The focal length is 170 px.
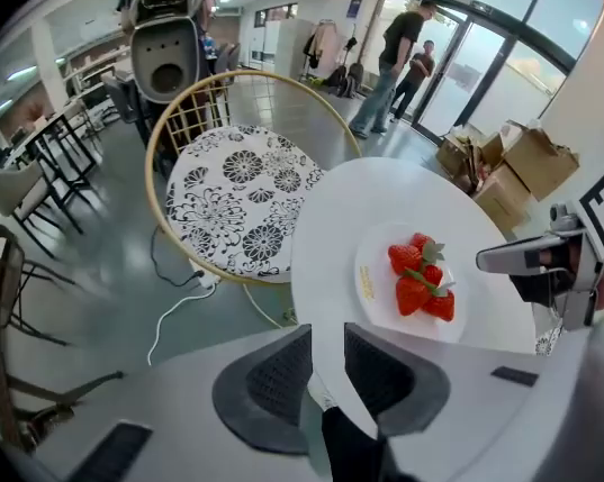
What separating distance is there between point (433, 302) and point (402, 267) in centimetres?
4.6

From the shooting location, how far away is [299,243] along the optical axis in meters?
0.171

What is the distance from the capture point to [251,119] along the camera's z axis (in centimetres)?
197.4

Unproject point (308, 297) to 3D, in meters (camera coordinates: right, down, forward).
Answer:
(0.005, 0.049, 0.144)

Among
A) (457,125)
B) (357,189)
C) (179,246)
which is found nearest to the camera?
(357,189)

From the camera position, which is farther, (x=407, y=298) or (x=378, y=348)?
(x=407, y=298)

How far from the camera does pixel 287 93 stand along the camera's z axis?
263.6cm

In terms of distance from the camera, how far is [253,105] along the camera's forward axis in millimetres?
2227

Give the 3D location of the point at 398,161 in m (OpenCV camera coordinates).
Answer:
(0.197, -0.170, 0.300)

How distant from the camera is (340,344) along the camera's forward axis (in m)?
0.124

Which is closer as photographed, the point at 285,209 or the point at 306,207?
the point at 306,207

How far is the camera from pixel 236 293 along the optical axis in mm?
761

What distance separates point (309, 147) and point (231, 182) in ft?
5.421

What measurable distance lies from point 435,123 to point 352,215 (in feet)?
12.148

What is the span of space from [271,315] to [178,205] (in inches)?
23.28

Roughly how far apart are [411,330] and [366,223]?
0.132m

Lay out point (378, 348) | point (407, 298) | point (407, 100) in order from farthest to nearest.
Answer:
point (407, 100) → point (407, 298) → point (378, 348)

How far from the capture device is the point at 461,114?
1.700 m

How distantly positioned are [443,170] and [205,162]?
2.903m

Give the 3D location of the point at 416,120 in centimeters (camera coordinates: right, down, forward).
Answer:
(208.3, -232.0, 236.9)

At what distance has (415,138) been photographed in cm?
228.4

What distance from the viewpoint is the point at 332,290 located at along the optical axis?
0.149 m

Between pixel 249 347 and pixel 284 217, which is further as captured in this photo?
pixel 284 217
